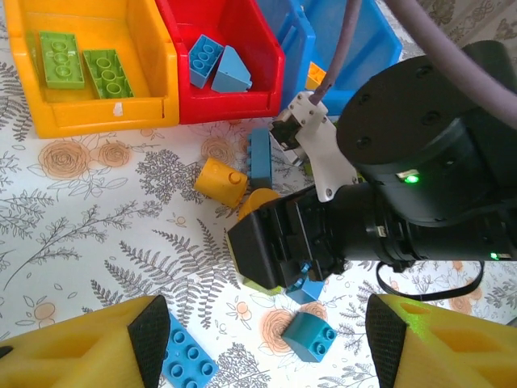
Q: If a perception system reported the small green brick at pixel (61, 62)'s side relative to the gripper in the camera view without error, which side would it report, right or left?
A: left
Q: Starting at the small green brick at pixel (61, 62) in the picture, which horizontal direction leads away from the yellow cylinder at pixel (220, 182), left or right?
A: left
